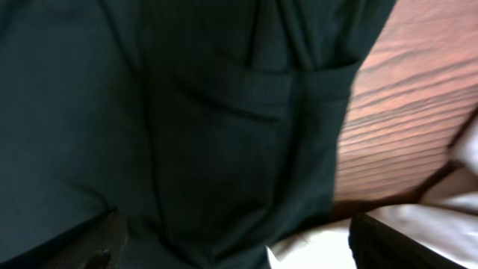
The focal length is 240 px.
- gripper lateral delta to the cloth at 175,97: left 5 cm
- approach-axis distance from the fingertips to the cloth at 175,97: 11 cm
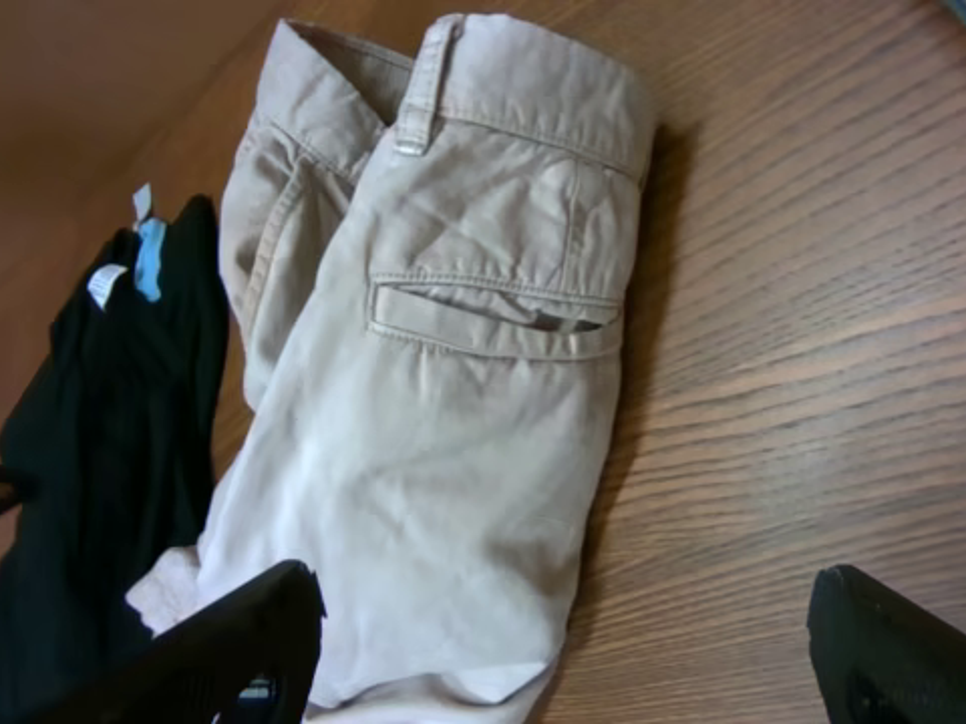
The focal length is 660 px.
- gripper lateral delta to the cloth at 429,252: left 5 cm
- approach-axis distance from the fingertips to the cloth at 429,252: 16 cm
